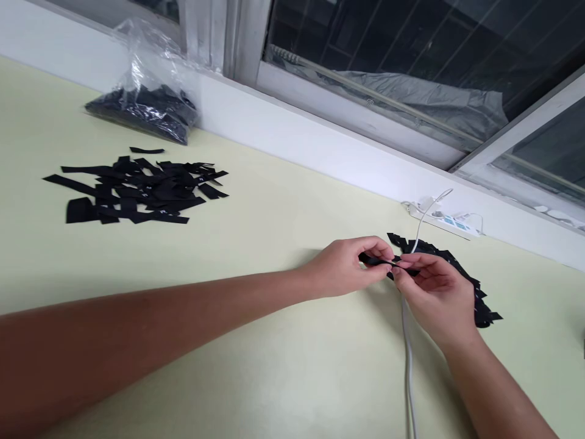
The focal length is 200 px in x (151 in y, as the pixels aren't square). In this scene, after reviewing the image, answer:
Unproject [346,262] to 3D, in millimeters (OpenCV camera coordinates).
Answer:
(63, 66, 220)

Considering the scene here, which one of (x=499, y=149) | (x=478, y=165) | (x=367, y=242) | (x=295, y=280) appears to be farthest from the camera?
(x=478, y=165)

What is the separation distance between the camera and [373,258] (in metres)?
0.253

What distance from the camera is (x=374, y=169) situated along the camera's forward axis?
511mm

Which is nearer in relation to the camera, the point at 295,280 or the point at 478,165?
the point at 295,280

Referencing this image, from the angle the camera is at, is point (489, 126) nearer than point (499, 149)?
No

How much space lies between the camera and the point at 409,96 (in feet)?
1.827

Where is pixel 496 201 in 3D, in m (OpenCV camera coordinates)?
(0.598, -0.069, 0.473)

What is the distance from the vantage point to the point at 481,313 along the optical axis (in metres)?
0.302

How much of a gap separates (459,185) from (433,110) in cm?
37.9

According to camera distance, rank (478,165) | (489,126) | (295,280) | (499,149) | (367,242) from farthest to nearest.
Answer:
(489,126)
(478,165)
(499,149)
(367,242)
(295,280)

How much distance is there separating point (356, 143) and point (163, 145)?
1.358 feet

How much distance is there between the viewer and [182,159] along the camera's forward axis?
0.415 m

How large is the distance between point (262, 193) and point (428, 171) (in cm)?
43.9

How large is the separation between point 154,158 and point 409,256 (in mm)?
471

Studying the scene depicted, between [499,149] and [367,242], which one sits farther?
[499,149]

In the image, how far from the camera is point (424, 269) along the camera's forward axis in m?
0.241

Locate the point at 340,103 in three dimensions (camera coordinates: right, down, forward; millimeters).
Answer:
(126, -401, 487)

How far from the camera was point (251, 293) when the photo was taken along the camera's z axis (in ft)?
0.617

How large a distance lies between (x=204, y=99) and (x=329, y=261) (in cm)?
56.0

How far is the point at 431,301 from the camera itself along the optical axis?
0.627ft

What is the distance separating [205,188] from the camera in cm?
36.1

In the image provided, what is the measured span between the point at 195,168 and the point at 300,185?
201 mm
